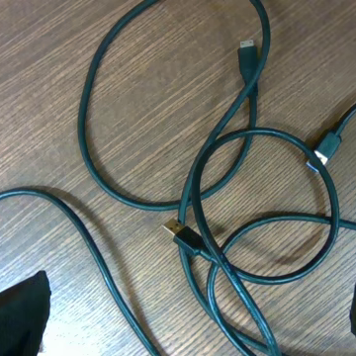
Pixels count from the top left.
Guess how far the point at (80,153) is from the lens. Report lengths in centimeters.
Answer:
About 25.8 cm
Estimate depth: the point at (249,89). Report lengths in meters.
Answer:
About 0.235 m
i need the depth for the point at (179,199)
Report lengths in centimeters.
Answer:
About 24.5 cm
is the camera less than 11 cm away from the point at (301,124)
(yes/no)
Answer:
No
